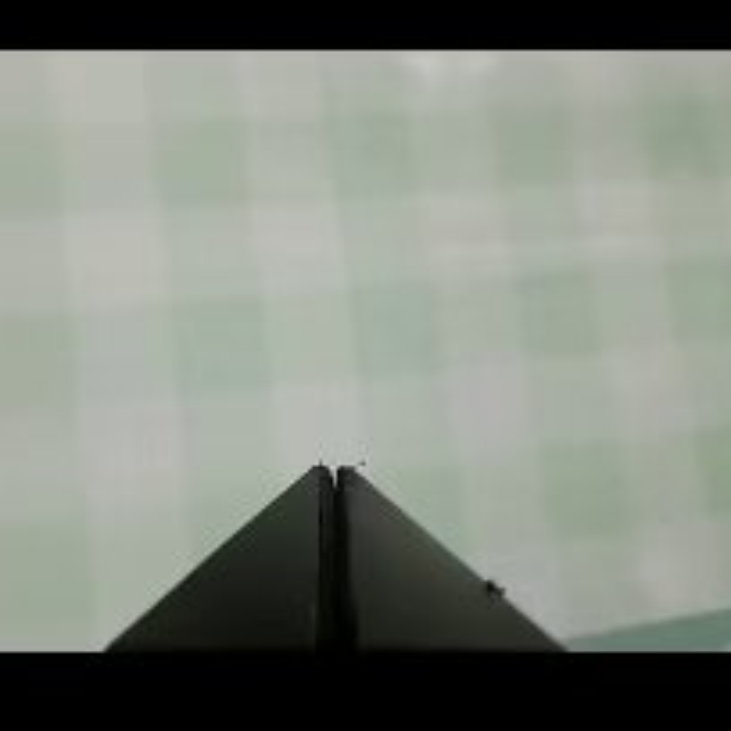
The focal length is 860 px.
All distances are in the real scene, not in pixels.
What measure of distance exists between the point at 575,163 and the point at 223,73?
166 millimetres

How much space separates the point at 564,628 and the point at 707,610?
6.9 cm

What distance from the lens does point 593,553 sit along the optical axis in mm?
380

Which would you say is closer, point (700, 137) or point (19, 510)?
point (19, 510)

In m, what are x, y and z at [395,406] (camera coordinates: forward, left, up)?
(0.370, -0.013, -0.018)

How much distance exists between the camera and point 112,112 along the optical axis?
352 millimetres

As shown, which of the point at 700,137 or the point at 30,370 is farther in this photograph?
the point at 700,137

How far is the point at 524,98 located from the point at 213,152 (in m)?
0.148

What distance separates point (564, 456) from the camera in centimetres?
38.4

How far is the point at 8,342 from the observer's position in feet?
1.104

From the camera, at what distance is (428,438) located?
371 mm

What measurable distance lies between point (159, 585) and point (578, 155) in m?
0.268

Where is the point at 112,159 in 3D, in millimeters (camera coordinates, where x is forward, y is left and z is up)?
(352, 104, 85)

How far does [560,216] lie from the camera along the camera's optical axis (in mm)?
400

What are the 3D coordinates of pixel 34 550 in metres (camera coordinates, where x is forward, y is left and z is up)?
(0.328, 0.127, -0.071)

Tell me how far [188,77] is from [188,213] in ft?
0.190

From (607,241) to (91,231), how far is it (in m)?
0.231

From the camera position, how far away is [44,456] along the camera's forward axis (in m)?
0.334

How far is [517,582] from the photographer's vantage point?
370 millimetres

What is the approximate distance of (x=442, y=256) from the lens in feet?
1.260
